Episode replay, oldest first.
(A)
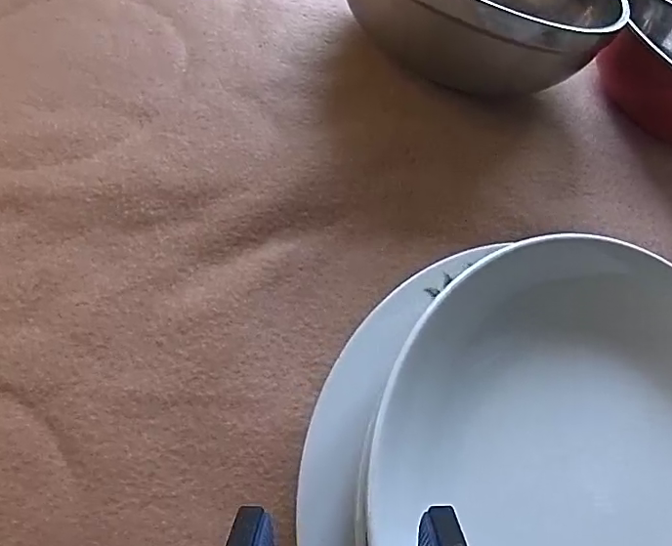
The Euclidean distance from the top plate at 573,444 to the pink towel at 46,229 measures 0.206 m.
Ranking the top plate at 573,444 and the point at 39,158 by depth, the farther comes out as the point at 39,158.
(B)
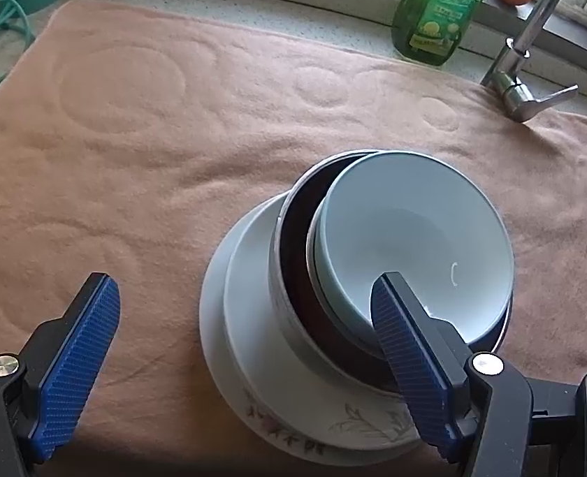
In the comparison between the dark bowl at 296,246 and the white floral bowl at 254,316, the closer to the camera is the dark bowl.
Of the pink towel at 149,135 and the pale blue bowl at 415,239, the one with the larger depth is the pink towel.
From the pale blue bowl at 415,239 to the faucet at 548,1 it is 0.385 m.
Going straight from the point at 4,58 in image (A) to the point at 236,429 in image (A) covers 0.209 m.
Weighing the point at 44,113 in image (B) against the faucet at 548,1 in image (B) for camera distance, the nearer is the point at 44,113 in image (B).
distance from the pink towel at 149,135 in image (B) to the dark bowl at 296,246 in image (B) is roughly 0.203 m
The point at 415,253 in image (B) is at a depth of 0.225 m.
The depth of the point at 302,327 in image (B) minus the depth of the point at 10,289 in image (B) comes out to -0.065 m.
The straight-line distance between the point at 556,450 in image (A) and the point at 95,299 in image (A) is 0.167 m.
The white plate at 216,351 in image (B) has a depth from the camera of 0.251 m.
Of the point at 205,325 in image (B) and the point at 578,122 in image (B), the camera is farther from the point at 578,122 in image (B).
